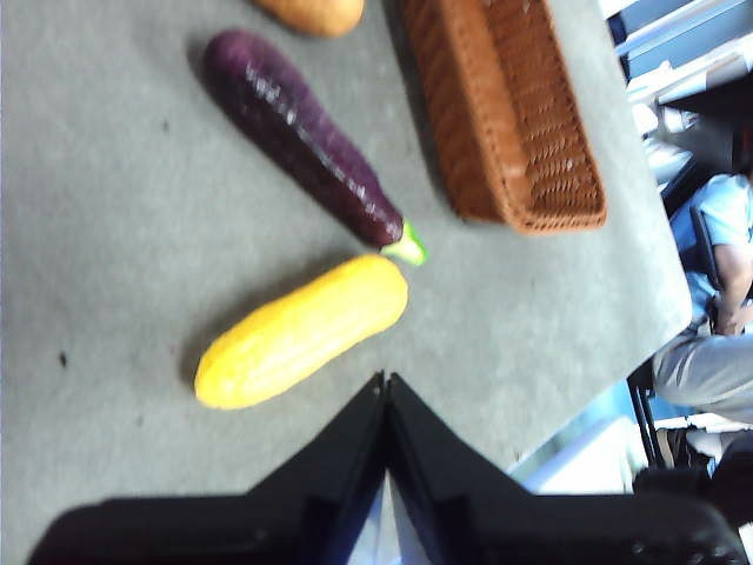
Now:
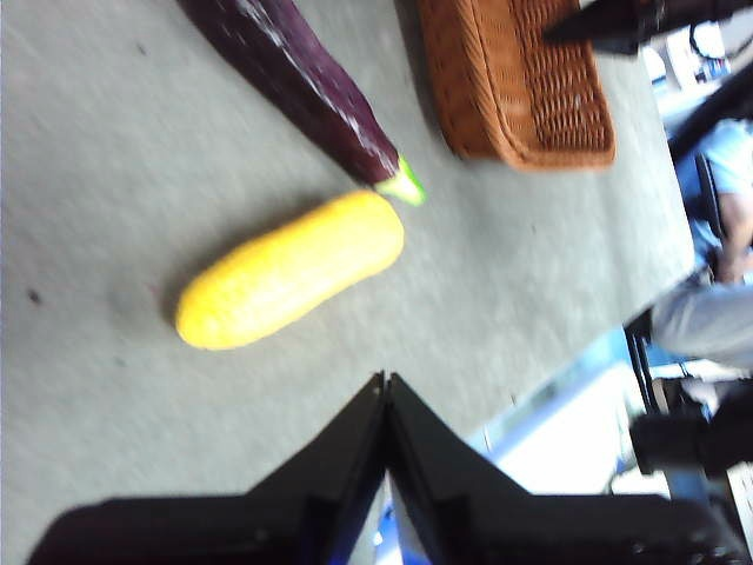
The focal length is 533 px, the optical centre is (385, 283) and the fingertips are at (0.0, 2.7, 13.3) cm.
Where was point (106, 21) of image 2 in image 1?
[134, 103]
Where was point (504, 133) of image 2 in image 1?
[505, 198]
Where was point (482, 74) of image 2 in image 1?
[486, 146]
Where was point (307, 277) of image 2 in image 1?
[317, 338]
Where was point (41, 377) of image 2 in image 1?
[67, 436]
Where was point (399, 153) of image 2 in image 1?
[403, 217]
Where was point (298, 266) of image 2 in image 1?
[309, 328]
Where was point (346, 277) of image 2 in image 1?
[353, 336]
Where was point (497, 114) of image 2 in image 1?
[500, 182]
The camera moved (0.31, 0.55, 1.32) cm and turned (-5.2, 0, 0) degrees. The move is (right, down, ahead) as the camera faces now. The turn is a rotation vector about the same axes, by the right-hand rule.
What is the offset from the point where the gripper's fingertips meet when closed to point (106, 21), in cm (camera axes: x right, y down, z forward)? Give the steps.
Same point in image 1: (134, 103)
Lens distortion: small
Without the rotation = (134, 103) rotated by (5.2, 0, 0) degrees = (125, 47)
Disparity in y = 47 - 21 = 26 px
Pixels from centre = 47 - 283 = -236 px
Depth = (focal length * move down - pixels from centre * move ahead) / disparity = (533 * 0.55 - (-236) * 1.32) / 26 = (293.15 - (-311.52)) / 26 = 604.67 / 26 = 23.3 cm
Right of the camera = (x - centre x) * depth / focal length = (106 - 385) * 23.3 / 533 = -12.2 cm
Down from the camera = (y - centre y) * depth / focal length = (21 - 283) * 23.3 / 533 = -11.5 cm
From the fingertips = (right, down, depth) - fingertips = (-12.2, -11.5, 23.3) - (0.0, 2.7, 13.3) = (-12.2, -14.2, 10.0) cm
Between the fingers? no
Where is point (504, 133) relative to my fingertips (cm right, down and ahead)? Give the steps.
Same point in image 1: (505, 198)
Lens distortion: small, but the shift is too small to rely on once the turn is undone
Estimated depth ~ 34.6 cm
Right of the camera = (x - centre x) * depth / focal length = (504 - 385) * 34.6 / 533 = 7.7 cm
Down from the camera = (y - centre y) * depth / focal length = (133 - 283) * 34.6 / 533 = -9.7 cm
From the fingertips = (right, down, depth) - fingertips = (7.7, -9.7, 34.6) - (0.0, 2.7, 13.3) = (7.7, -12.4, 21.3) cm
Between the fingers? no
